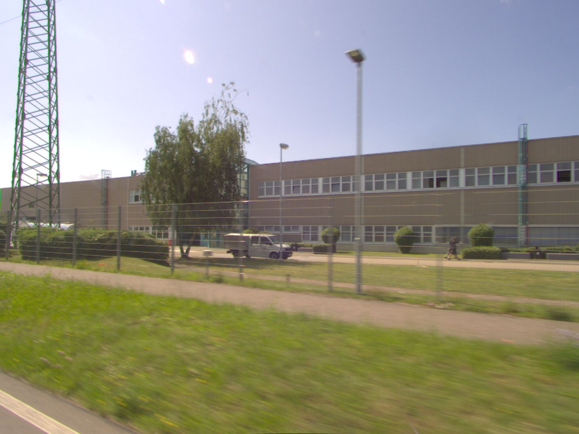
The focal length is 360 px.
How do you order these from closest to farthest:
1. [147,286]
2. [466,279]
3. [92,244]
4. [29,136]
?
[147,286], [466,279], [92,244], [29,136]

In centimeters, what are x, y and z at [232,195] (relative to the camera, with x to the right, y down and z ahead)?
(-444, -158, 2794)

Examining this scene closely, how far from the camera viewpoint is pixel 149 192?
24752 mm

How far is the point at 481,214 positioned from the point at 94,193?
188 feet

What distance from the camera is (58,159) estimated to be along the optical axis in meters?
31.9

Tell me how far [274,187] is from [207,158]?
22060 mm

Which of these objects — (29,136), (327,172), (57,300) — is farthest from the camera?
(327,172)

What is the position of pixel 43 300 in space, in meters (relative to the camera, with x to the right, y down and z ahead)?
(-4.63, 1.52, 6.74)

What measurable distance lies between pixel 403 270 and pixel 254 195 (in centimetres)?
3091

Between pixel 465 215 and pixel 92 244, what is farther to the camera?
pixel 465 215

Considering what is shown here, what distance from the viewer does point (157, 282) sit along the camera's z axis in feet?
30.6

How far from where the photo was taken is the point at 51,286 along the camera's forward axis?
301 inches

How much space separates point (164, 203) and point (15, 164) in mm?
18684

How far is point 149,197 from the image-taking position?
81.3ft

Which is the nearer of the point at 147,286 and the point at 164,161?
the point at 147,286

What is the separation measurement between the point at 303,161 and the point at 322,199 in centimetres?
520

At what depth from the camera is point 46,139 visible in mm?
33564

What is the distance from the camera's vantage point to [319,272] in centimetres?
1693

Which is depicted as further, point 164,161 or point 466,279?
point 164,161

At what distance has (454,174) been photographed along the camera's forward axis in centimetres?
3499

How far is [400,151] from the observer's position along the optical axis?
37.4 metres

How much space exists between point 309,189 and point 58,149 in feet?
82.4

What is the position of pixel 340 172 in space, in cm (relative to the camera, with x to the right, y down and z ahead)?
(581, -488, 4038)
